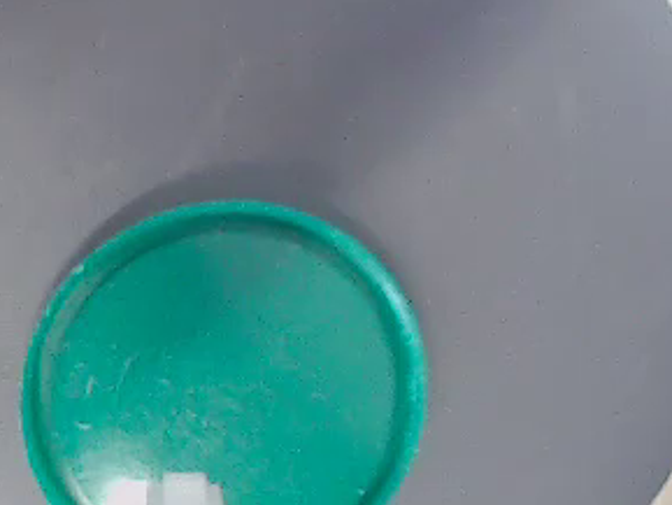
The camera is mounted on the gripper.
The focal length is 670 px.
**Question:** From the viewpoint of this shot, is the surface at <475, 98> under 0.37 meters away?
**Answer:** yes

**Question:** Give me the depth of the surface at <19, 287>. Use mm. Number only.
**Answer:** 121

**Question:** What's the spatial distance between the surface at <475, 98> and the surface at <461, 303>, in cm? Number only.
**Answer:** 5.0

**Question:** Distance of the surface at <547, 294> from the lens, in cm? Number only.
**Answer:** 16.4

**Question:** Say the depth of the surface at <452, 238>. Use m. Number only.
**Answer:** 0.153

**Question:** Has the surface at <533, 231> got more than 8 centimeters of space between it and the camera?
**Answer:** yes

